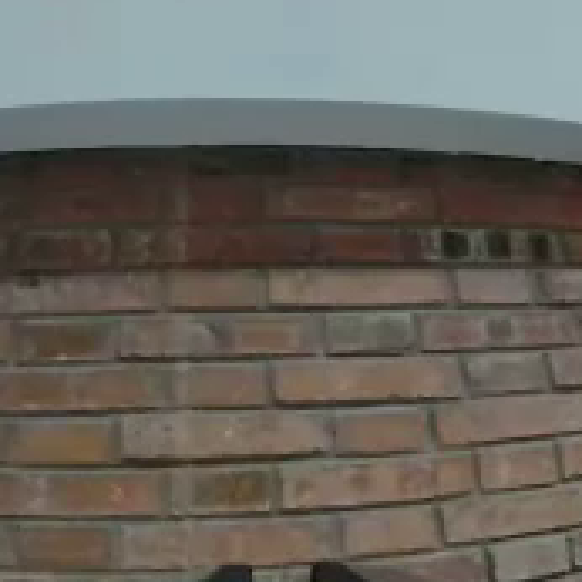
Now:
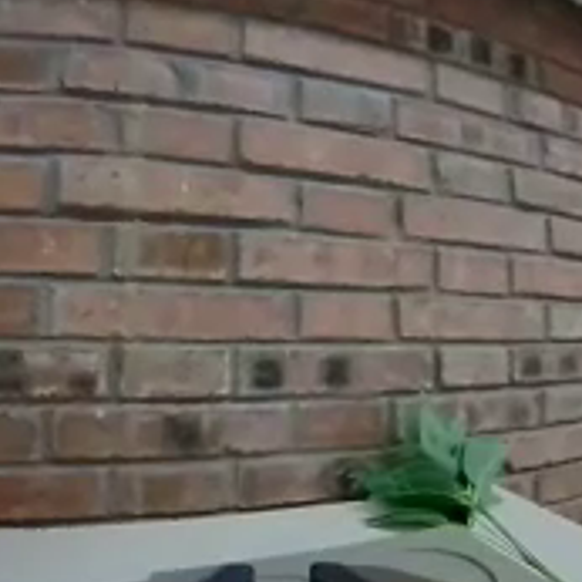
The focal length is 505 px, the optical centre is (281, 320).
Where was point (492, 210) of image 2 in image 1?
[531, 400]
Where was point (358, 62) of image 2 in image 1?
[377, 287]
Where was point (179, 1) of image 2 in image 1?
[210, 264]
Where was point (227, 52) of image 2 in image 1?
[255, 303]
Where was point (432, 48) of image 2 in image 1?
[448, 256]
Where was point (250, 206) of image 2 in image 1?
[288, 442]
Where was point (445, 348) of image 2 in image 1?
[496, 546]
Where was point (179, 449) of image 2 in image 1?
out of view
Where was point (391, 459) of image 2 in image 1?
out of view
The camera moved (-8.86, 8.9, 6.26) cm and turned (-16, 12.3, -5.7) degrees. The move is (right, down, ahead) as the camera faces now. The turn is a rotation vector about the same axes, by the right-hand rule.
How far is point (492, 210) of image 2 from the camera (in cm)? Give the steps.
In image 1: (531, 400)
Lens distortion: too large to triangulate
Depth ≈ 60.7 cm
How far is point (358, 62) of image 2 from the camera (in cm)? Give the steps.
In image 1: (377, 287)
Lens distortion: too large to triangulate
Depth ≈ 53.9 cm
